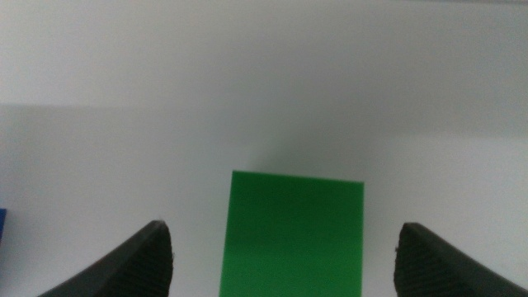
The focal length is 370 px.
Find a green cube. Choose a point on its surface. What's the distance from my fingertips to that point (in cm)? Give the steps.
Where the fingertips would meet: at (281, 251), depth ≈ 11.9 cm
Green cube: at (294, 247), depth ≈ 13.6 cm
Forward = object depth - fingertip depth = 13.6 - 11.9 = 1.7 cm
Right of the fingertips ≈ 0.6 cm
Down from the fingertips ≈ 0.4 cm
Straight-line distance = sqrt(forward^2 + right^2 + down^2) = sqrt(1.7^2 + 0.6^2 + 0.4^2) = 1.8 cm
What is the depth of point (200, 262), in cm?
17.6
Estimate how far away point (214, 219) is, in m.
0.180
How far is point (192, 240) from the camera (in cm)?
17.8
